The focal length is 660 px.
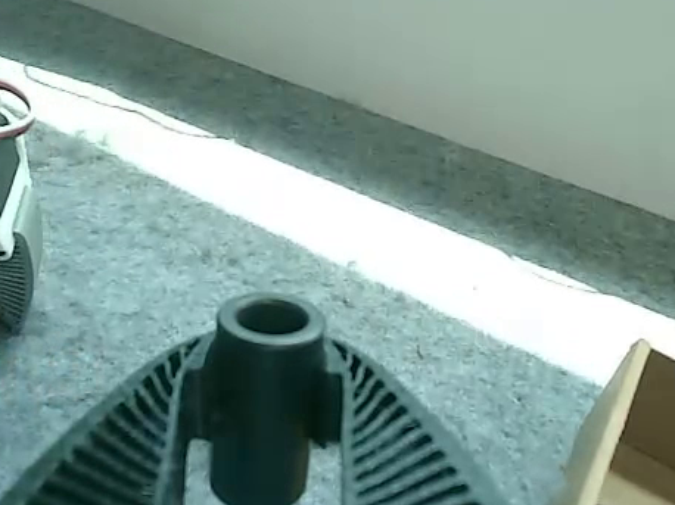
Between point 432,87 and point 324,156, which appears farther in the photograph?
point 432,87

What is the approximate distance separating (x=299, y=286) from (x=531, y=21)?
23.7cm

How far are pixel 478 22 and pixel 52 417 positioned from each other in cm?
34.8

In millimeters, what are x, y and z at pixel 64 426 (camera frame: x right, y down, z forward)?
(-100, 63, 241)

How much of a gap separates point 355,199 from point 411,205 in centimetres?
3.5

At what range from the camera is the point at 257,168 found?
40.5 cm

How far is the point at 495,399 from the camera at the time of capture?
29.4 cm

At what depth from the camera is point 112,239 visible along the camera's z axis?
0.326 metres

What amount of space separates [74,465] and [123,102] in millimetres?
390

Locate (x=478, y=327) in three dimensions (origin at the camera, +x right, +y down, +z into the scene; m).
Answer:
(0.068, 0.036, 0.329)

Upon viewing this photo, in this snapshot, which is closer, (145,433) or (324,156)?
(145,433)

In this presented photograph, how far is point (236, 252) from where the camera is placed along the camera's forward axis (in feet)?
1.109

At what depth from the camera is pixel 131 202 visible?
0.352 m

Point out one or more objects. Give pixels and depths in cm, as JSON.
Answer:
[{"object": "black sleeve", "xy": [260, 408], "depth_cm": 11.9}]

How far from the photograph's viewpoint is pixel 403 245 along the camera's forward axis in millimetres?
371

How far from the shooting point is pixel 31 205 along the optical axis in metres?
0.237

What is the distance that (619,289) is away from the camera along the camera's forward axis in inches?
14.89

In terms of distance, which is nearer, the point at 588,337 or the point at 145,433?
the point at 145,433
